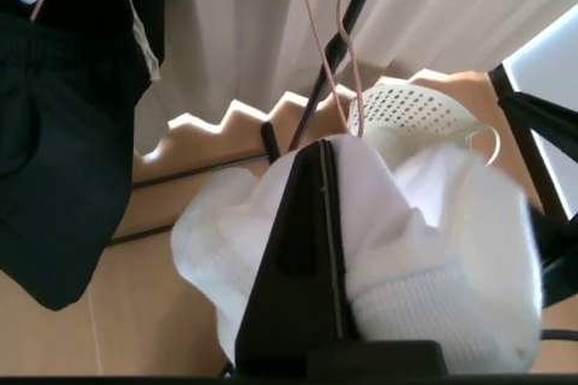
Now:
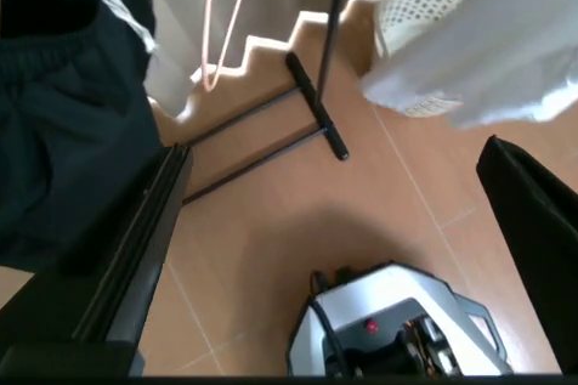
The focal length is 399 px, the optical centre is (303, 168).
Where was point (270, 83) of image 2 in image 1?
[241, 145]
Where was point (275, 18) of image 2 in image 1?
[261, 91]
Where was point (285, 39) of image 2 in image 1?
[266, 111]
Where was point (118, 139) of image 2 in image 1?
[99, 144]
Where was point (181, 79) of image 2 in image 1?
[160, 122]
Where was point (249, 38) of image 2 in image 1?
[234, 102]
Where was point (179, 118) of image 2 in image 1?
[145, 158]
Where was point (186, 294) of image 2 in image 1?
[97, 338]
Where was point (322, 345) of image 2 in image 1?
out of view
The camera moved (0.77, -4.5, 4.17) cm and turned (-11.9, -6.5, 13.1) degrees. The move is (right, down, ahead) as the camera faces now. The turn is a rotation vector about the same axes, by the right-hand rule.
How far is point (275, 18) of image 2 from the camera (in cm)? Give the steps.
Same point in image 1: (261, 91)
Lens distortion: small
With the camera's turn undone = (261, 91) rotated by (11.9, 6.5, -13.1) degrees = (278, 9)
Disparity in y = 9 - 18 = -9 px, too small to triangulate
Depth by eye ~ 113.9 cm
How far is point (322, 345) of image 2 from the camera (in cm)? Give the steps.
Same point in image 1: out of view, so can't triangulate
Depth by eye ~ 98.9 cm
